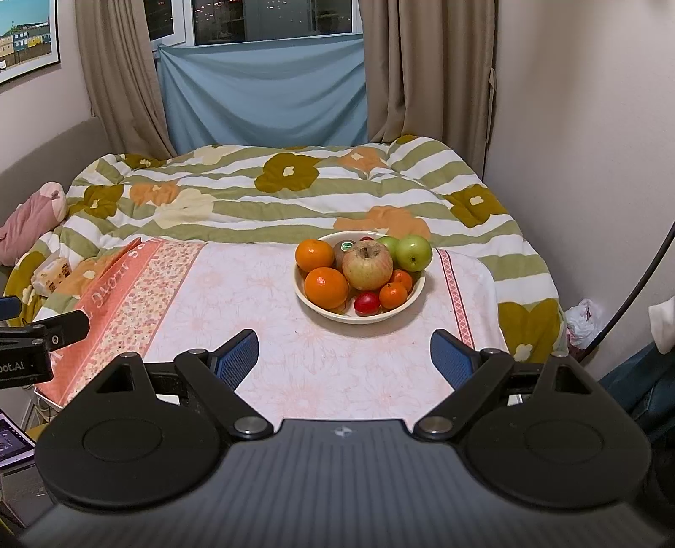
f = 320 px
For my depth test, please say which of the pink floral cloth and the cream bowl is the farther object.
Answer: pink floral cloth
Determine whether the large yellow-red apple is narrower than 10 cm.
Answer: yes
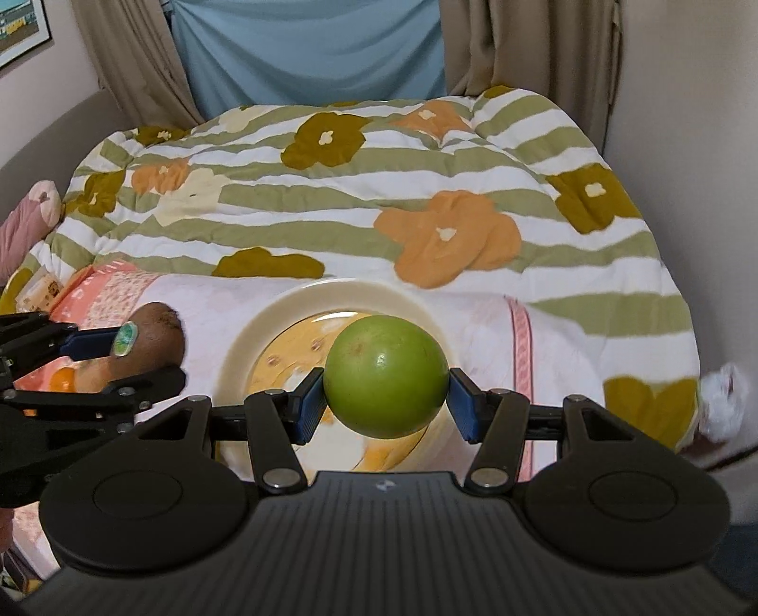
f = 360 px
For my depth test, please say which of the round green apple and the cream bowl is the farther object.
Answer: cream bowl
Determine whether the round green apple is narrower than 2 cm.
Answer: no
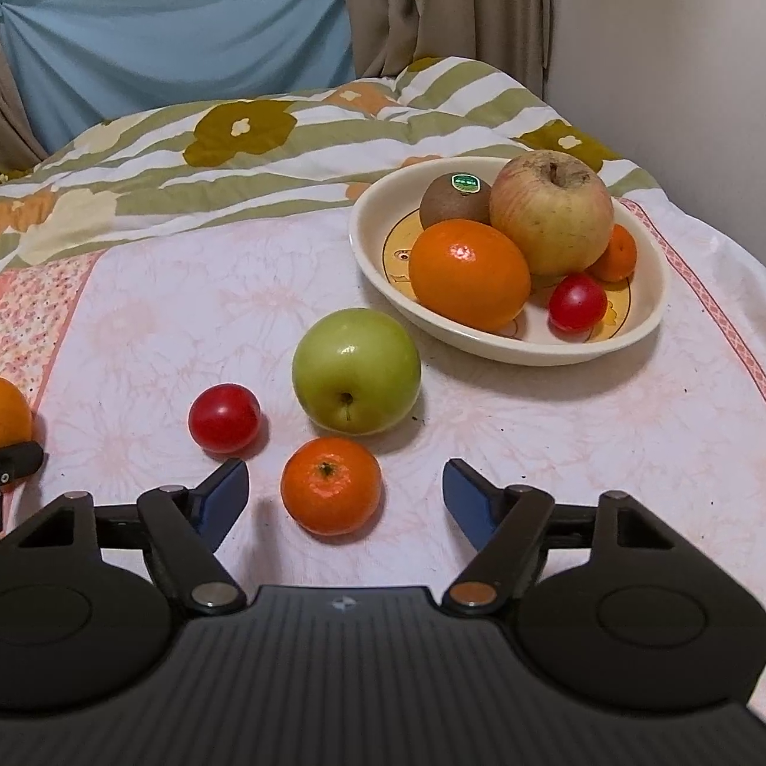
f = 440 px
For my depth test, please say which of the small mandarin and the cream bowl is the farther object.
Answer: cream bowl
Determine whether the small mandarin is narrower than 2.6 cm.
Answer: no
